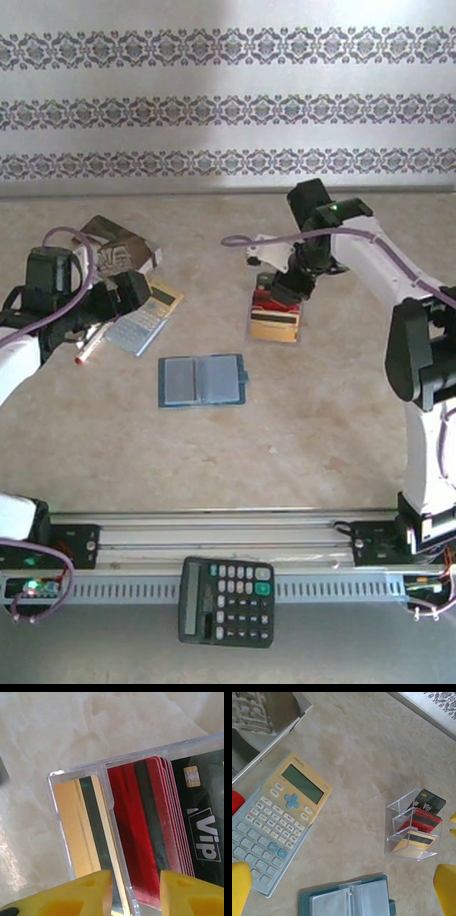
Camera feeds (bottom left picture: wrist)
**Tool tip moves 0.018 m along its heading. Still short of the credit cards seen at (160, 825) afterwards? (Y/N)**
Y

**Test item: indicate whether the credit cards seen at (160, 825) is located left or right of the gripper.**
To grasp the credit cards seen at (160, 825), the jaws have to slide right.

